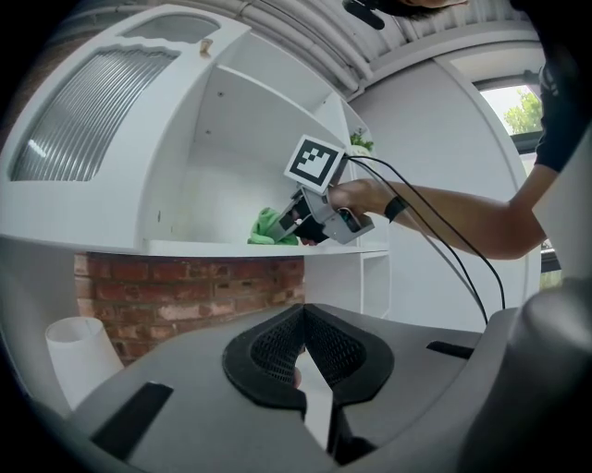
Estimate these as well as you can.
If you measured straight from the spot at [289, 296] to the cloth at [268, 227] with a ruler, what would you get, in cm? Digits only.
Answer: 42.2
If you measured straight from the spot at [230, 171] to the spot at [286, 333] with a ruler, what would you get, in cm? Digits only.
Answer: 44.7
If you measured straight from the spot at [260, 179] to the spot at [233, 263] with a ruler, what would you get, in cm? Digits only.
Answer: 29.7
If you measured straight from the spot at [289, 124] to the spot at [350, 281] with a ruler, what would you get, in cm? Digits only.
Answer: 45.3
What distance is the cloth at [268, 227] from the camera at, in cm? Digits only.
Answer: 23.8
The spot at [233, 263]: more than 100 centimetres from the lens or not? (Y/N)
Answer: N
